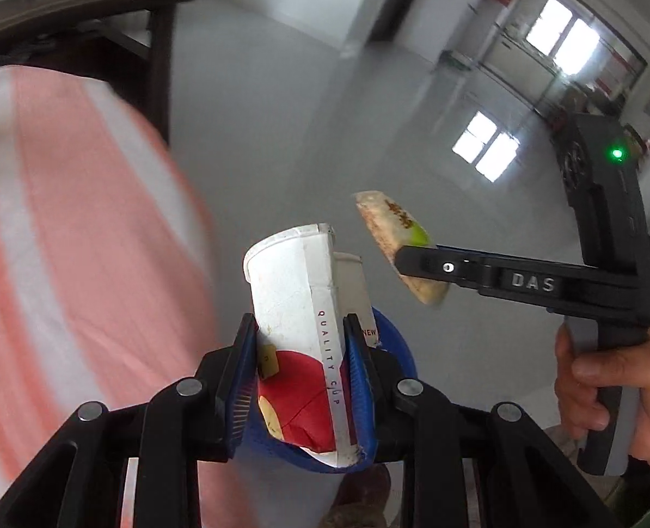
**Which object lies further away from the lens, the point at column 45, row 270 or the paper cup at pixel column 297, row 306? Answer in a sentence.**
Ranking the point at column 45, row 270 and the paper cup at pixel column 297, row 306 by depth, the farther comes out as the point at column 45, row 270.

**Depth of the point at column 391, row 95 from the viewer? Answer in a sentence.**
The picture puts the point at column 391, row 95 at a depth of 69.8 inches.

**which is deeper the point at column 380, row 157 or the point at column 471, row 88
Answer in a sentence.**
Depth comparison of the point at column 380, row 157 and the point at column 471, row 88: the farther is the point at column 471, row 88.

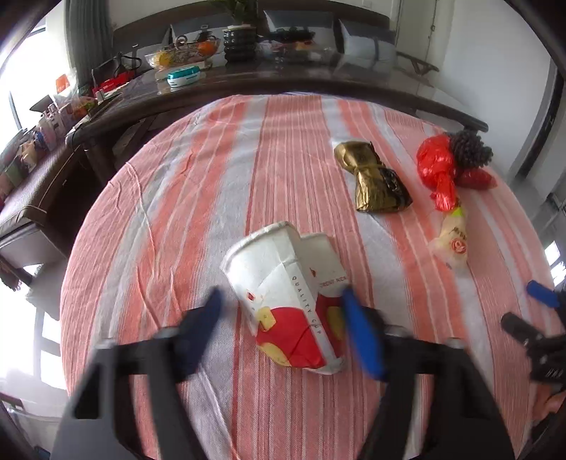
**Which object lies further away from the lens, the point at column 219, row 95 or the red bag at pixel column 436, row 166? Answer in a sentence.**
Ranking the point at column 219, row 95 and the red bag at pixel column 436, row 166 by depth, the farther comes out as the point at column 219, row 95.

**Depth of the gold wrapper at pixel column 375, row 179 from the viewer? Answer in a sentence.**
The picture puts the gold wrapper at pixel column 375, row 179 at a depth of 6.6 inches.

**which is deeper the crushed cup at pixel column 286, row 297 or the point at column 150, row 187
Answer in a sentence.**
Depth comparison of the crushed cup at pixel column 286, row 297 and the point at column 150, row 187: the farther is the point at column 150, row 187.

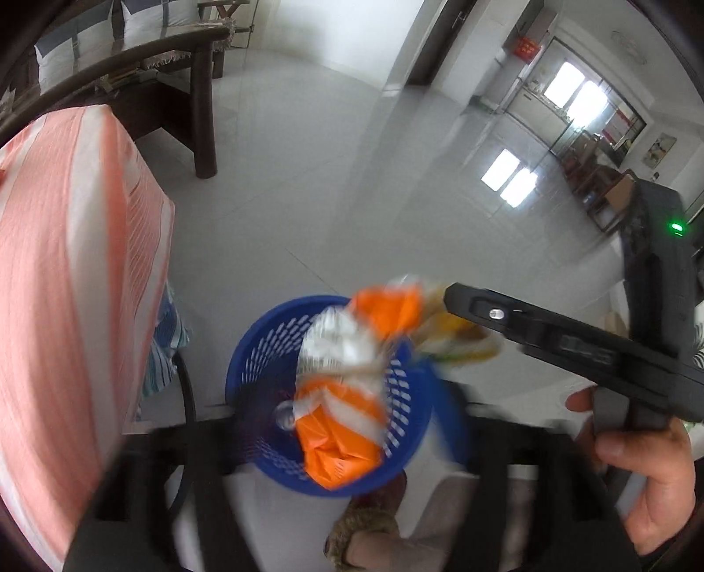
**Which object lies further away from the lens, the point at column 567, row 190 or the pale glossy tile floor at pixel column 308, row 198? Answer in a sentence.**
Ranking the point at column 567, row 190 and the pale glossy tile floor at pixel column 308, row 198 by depth, the farther comes out as the point at column 567, row 190.

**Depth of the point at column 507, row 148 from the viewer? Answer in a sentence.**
The picture puts the point at column 507, row 148 at a depth of 80.3 inches.

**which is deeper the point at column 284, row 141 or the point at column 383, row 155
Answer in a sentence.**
Depth comparison of the point at column 284, row 141 and the point at column 383, row 155: the farther is the point at column 383, row 155.

